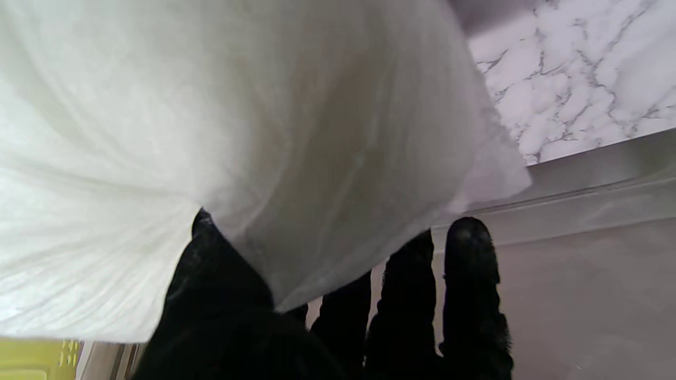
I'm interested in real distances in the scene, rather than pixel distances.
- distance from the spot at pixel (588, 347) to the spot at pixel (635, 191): 20.5 cm
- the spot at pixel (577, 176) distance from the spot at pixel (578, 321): 18.5 cm
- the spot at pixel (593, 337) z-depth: 33.0 cm
